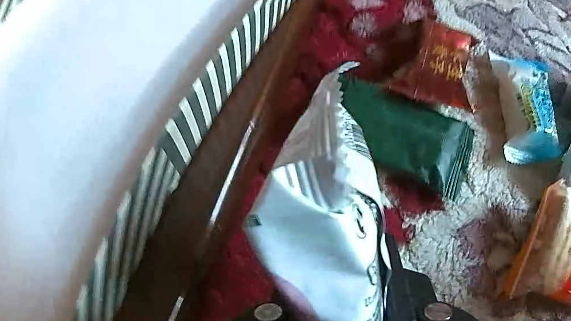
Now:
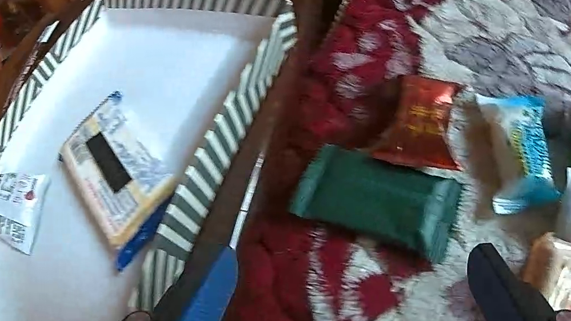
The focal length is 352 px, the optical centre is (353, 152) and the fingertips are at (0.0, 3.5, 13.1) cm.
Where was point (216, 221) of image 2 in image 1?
[218, 136]
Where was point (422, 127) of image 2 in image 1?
[444, 67]
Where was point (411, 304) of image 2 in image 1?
[421, 241]
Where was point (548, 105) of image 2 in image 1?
[551, 75]
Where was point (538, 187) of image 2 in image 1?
[545, 142]
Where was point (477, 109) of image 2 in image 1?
[488, 65]
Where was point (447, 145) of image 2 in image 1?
[464, 89]
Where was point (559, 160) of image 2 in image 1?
[560, 125]
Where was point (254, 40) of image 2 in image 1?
out of view
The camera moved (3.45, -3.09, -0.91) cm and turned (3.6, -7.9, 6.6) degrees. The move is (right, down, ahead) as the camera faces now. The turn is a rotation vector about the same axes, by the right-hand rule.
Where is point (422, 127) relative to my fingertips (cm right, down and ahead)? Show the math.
Same point in image 1: (444, 67)
Lens distortion: small
With the camera's turn undone = (444, 67) rotated by (-3.6, 7.9, -6.6) degrees = (487, 74)
Parallax in x = 487 − 422 = 65 px
Pixels from centre = 487 − 353 = 134 px
Depth = (focal length × move right − pixels from centre × move ahead) ÷ parallax = (352 × 3.45 − 134 × (-0.91)) ÷ 65 = (1214.4 − (-121.94)) ÷ 65 = 1336.34 ÷ 65 = 20.6 cm
Right of the camera = (x − centre x) × depth ÷ focal length = (422 − 353) × 20.6 ÷ 352 = 4.0 cm
Down from the camera = (y − centre y) × depth ÷ focal length = (127 − 152) × 20.6 ÷ 352 = -1.5 cm
Offset = (right, down, depth) − fingertips = (4.0, -1.5, 20.6) − (0.0, 3.5, 13.1) = (4.0, -5.0, 7.5) cm
Would closing now pinch that exact spot? no
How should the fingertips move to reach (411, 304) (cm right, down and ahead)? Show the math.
Same point in image 1: (421, 241)
Lens distortion: significant, but it mostly cancels in the depth
With the camera's turn undone = (421, 241) rotated by (-3.6, 7.9, -6.6) degrees = (487, 257)
Parallax in x = 487 − 411 = 76 px
Pixels from centre = 487 − 353 = 134 px
Depth = (focal length × move right − pixels from centre × move ahead) ÷ parallax = (352 × 3.45 − 134 × (-0.91)) ÷ 76 = (1214.4 − (-121.94)) ÷ 76 = 1336.34 ÷ 76 = 17.6 cm
Right of the camera ≈ 3.1 cm
Down from the camera ≈ 8.2 cm
Offset = (right, down, depth) − fingertips = (3.1, 8.2, 17.6) − (0.0, 3.5, 13.1) = (3.1, 4.7, 4.5) cm
Would closing now pinch that exact spot? no
